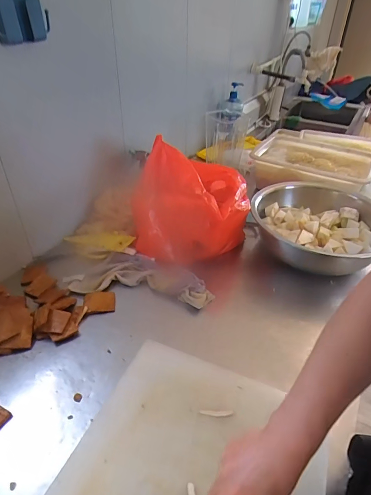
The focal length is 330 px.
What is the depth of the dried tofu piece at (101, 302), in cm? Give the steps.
Edges: (83, 304), (115, 300)
Real size ≈ 7.4 cm
Size in pixels = √((115 - 83)² + (304 - 300)²) = 32 px
Distance from the camera = focal length × real size / size in pixels = 330 × 7.4 / 32 = 76.3 cm
